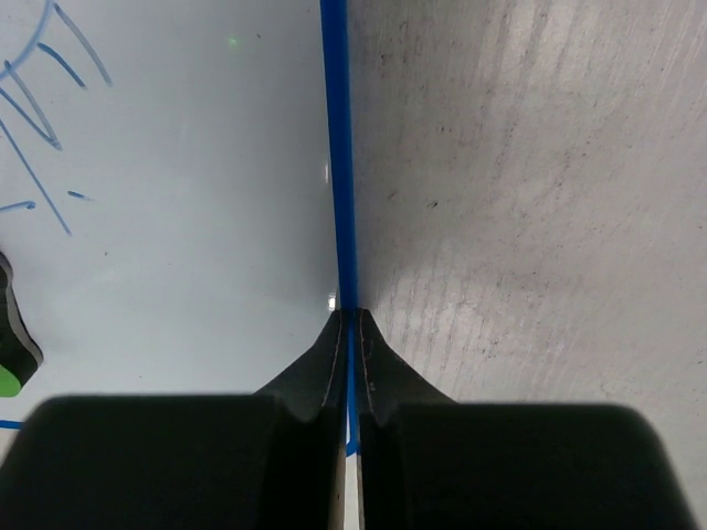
- What's the camera depth reading for pixel 154,102? Measure in inches. No need to be exact.
- 5 inches
- What's farther from the viewpoint: pixel 291,241 or pixel 183,77?
- pixel 291,241
- What depth would a depth sensor at the camera report for pixel 526,282? Measure in inches. No need to be exact.
- 5 inches
- From the camera's point of view, which is nearer: pixel 185,295 or pixel 181,400?
- pixel 181,400
- How far is pixel 291,241 from pixel 645,441? Measure in inches. No need to be exact.
- 5 inches
- Estimate how far pixel 183,77 lies from pixel 526,282 in the physical scene. Measure in inches. No need to be exact.
- 5 inches
